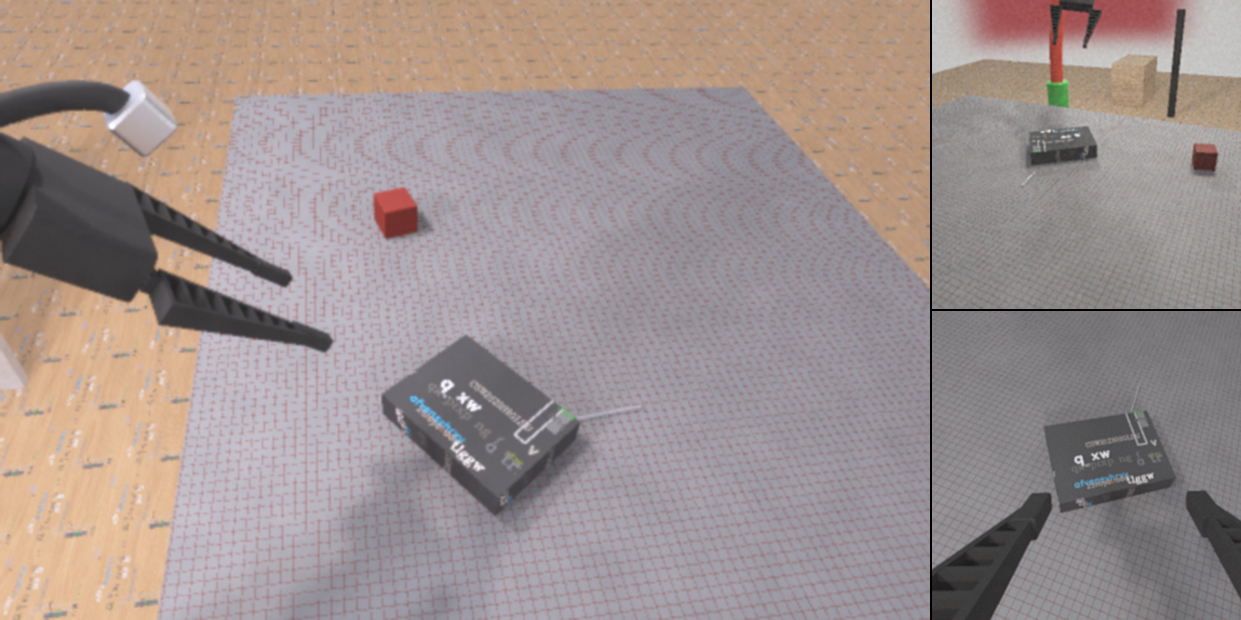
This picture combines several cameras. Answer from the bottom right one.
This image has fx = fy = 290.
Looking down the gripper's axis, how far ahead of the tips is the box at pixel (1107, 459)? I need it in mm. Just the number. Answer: 234
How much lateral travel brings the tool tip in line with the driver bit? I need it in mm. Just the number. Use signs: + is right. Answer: 30
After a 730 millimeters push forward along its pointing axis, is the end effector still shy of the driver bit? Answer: No.
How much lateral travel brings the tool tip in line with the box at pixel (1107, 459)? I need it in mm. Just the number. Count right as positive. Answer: -15
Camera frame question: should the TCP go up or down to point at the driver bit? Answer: up
